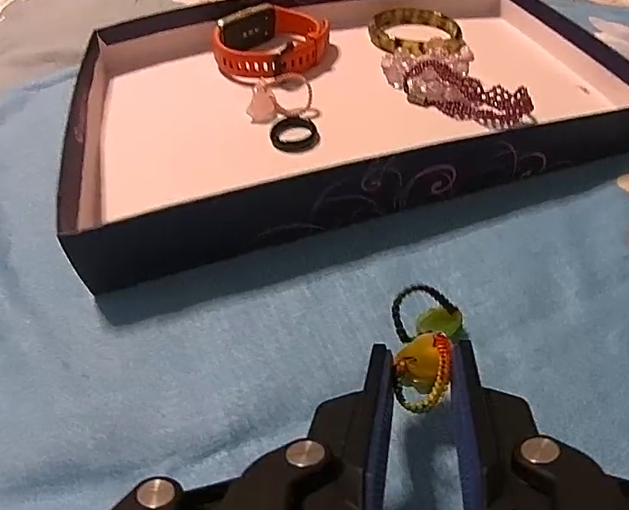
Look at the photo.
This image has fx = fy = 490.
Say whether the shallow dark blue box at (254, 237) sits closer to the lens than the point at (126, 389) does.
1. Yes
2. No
2

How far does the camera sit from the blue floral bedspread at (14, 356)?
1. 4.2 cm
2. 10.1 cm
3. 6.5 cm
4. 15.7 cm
4

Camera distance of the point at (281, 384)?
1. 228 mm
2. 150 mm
2

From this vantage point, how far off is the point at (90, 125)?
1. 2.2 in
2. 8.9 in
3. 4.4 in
2

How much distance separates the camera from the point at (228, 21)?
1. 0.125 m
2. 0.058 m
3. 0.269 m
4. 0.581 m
3

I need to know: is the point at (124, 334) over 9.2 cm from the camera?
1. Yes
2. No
1

